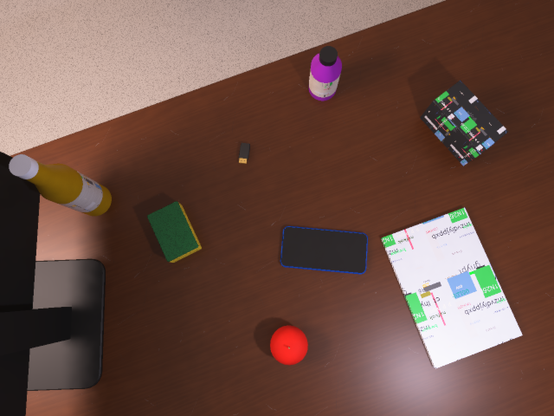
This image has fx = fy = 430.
| est. distance the sponge near column 174, row 232 to the monitor near column 51, row 289 | 9.5 in. |
| depth to the surface at column 303, row 257 | 30.0 in. |
| closer to viewer the surface at column 9, row 410 vs the book near column 450, row 288 | The surface at column 9, row 410. |
| distance from camera to the surface at column 480, row 126 | 28.8 in. |
| 3D dist the surface at column 9, row 410 to the book near column 450, row 288 | 28.1 in. |
| the plug near column 244, row 152 z distance from camera | 31.5 in. |
| extra depth of the surface at column 386, row 8 over the surface at column 437, row 415 | 34.8 in. |
